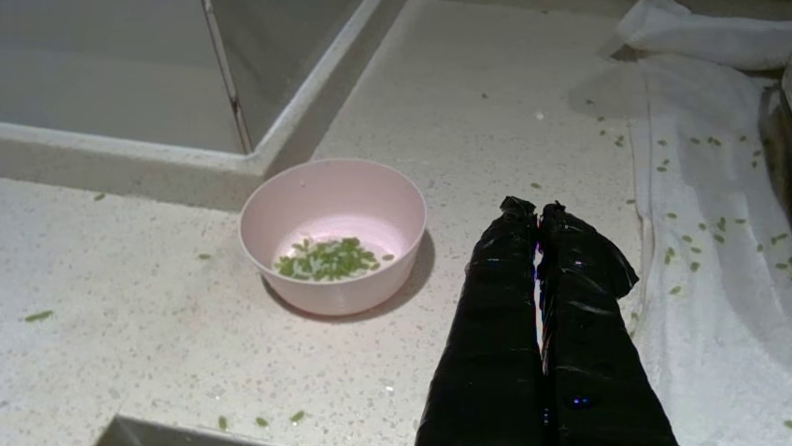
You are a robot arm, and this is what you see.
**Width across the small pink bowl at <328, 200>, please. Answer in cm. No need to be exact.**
I'd put it at 12 centimeters.

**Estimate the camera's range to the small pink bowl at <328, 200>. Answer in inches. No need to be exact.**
It's roughly 17 inches from the lens.

